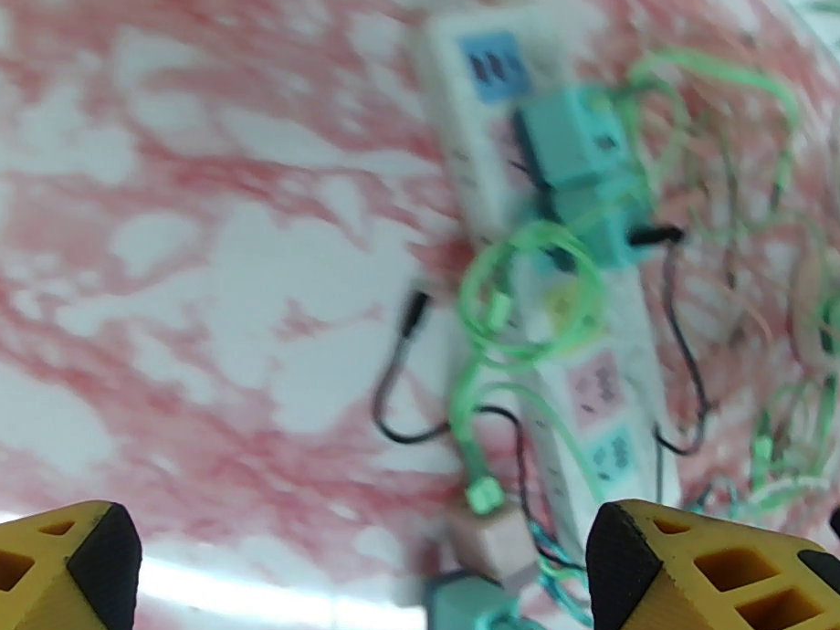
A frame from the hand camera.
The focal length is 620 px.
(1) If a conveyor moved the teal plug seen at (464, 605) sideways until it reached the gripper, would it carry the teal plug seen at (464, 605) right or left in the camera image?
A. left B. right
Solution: A.
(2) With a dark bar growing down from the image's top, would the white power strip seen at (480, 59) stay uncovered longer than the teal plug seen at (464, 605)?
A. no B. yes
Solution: A.
